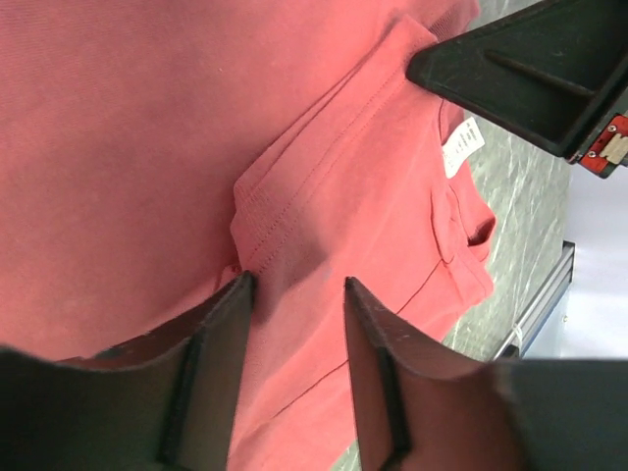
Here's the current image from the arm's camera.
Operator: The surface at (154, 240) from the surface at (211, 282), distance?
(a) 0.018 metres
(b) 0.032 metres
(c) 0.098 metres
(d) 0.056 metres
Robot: b
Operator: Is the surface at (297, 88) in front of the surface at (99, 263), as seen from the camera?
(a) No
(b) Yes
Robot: a
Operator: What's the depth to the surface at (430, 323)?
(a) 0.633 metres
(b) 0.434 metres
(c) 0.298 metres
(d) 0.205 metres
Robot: c
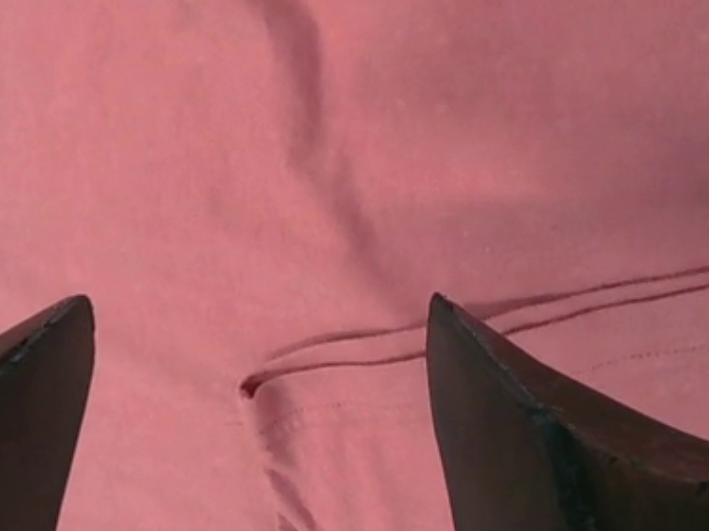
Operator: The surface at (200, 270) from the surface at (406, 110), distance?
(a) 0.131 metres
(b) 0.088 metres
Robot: b
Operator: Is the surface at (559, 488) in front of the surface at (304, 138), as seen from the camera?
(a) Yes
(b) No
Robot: a
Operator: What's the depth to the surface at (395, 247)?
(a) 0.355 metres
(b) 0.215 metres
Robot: b
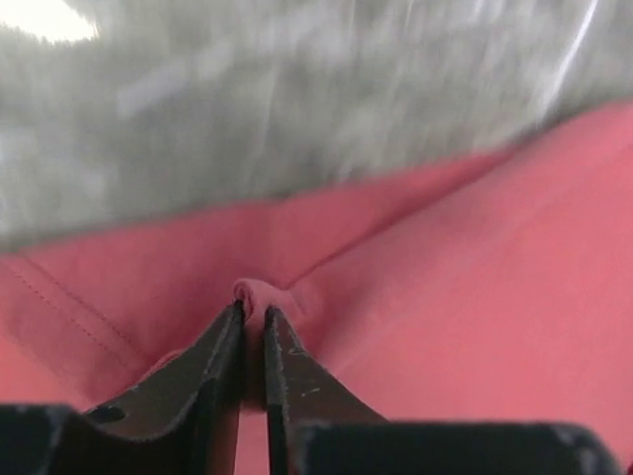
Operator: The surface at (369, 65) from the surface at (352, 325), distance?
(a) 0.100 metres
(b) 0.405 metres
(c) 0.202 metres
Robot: a
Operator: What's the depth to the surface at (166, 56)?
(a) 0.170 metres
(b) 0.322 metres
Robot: a
